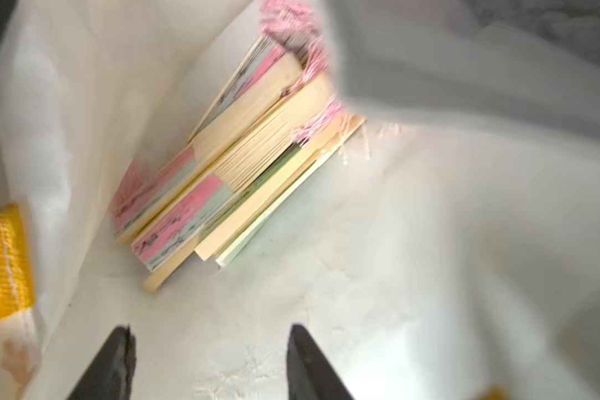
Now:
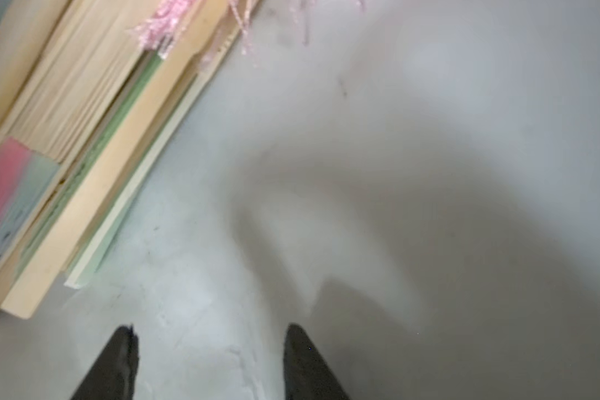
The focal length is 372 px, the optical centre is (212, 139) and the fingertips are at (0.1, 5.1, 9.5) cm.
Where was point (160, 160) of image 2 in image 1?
[285, 202]
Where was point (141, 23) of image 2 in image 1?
[294, 129]
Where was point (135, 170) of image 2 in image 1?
[265, 204]
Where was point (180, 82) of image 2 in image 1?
[307, 161]
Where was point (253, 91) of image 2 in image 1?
[340, 175]
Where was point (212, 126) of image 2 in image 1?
[315, 188]
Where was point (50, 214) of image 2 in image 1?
[218, 222]
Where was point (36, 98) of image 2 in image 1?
[235, 155]
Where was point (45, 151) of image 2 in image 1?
[229, 183]
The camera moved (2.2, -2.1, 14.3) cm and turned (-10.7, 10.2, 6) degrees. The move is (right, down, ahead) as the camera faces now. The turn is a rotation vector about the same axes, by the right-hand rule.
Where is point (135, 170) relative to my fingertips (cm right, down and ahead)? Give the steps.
In image 1: (265, 204)
Lens distortion: small
Without the rotation = (265, 204) rotated by (10.7, -10.2, -6) degrees = (201, 131)
Disparity in x = 201 − 135 = 66 px
Pixels from centre = 201 − 212 = -11 px
Depth = (focal length × move right − pixels from centre × move ahead) ÷ disparity = (372 × 2.2 − (-11) × 14.3) ÷ 66 = (818.4 − (-157.3)) ÷ 66 = 975.7 ÷ 66 = 14.8 cm
Right of the camera = (x − centre x) × depth ÷ focal length = (135 − 212) × 14.8 ÷ 372 = -3.1 cm
Down from the camera = (y − centre y) × depth ÷ focal length = (170 − 139) × 14.8 ÷ 372 = 1.2 cm
From the fingertips = (right, down, depth) − fingertips = (-3.1, 1.2, 14.8) − (0.1, 5.1, 9.5) = (-3.2, -3.9, 5.3) cm
Is that point where the fingertips would close? no
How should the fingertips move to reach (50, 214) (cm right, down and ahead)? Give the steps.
In image 1: (218, 222)
Lens distortion: small
Without the rotation = (218, 222) rotated by (10.7, -10.2, -6) degrees = (157, 154)
Disparity in x = 157 − 50 = 107 px
Pixels from centre = 157 − 212 = -55 px
Depth = (focal length × move right − pixels from centre × move ahead) ÷ disparity = (372 × 2.2 − (-55) × 14.3) ÷ 107 = (818.4 − (-786.5)) ÷ 107 = 1604.9 ÷ 107 = 15.0 cm
Right of the camera ≈ -6.6 cm
Down from the camera ≈ 2.8 cm
From the fingertips = (right, down, depth) − fingertips = (-6.6, 2.8, 15.0) − (0.1, 5.1, 9.5) = (-6.7, -2.3, 5.5) cm
Is that point where the fingertips would close? no
